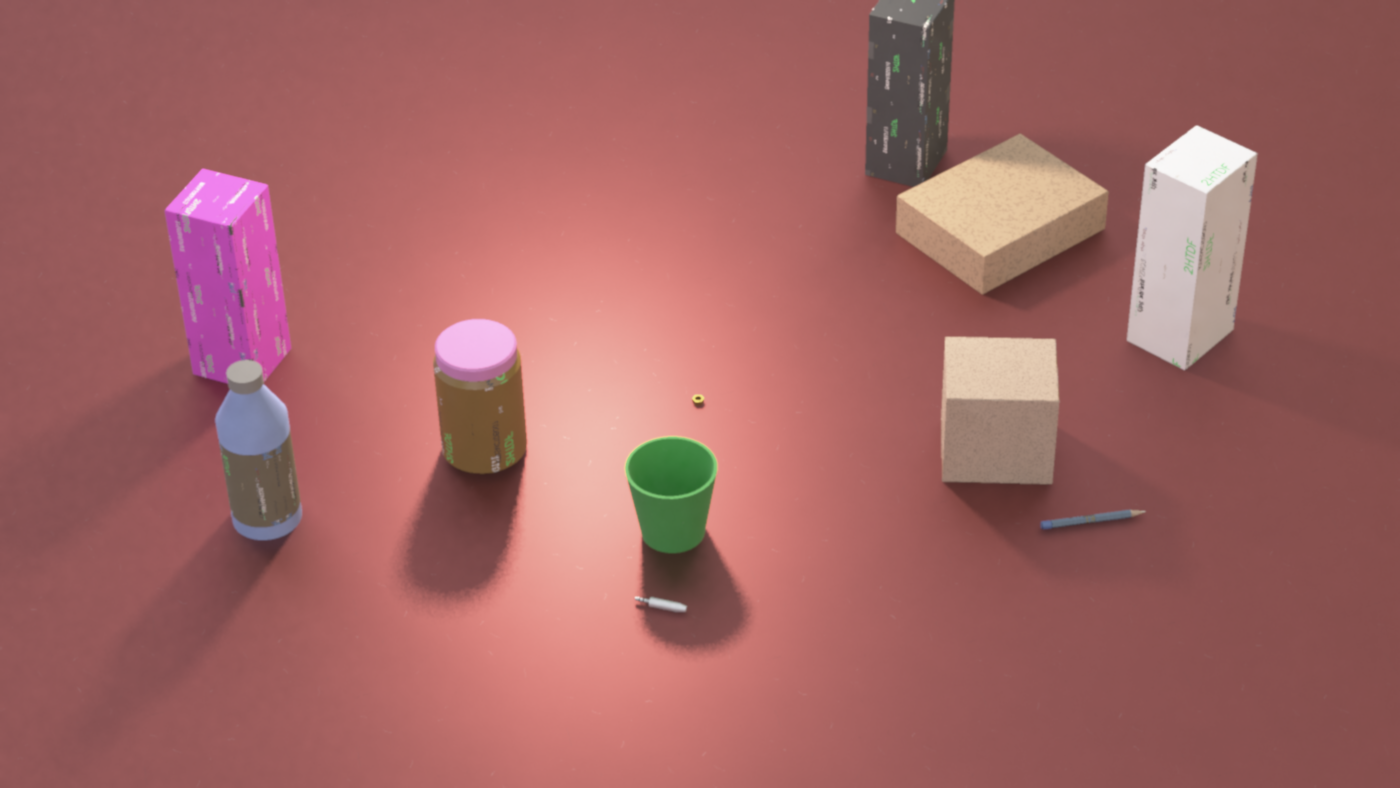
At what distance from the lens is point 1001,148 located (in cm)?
284.9

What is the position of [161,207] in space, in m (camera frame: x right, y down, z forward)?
(-0.544, -0.189, 2.876)

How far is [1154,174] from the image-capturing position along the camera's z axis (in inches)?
100.61

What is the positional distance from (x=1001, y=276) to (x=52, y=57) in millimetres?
1077

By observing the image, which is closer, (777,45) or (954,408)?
(954,408)

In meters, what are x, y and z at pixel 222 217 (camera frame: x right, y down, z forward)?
(-0.426, -0.158, 2.540)

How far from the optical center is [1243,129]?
2.947 meters

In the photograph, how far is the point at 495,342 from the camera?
2510 mm

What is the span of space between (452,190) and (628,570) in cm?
58.6

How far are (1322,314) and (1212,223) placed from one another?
22.0 centimetres

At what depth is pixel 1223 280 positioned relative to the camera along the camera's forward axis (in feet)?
8.640

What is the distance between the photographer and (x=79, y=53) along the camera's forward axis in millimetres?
3089

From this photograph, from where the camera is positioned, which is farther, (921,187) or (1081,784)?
(921,187)

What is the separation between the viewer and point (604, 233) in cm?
283.1

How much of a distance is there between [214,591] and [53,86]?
81.6 cm

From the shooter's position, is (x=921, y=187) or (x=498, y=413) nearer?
(x=498, y=413)

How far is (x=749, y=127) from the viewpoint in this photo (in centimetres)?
296.4
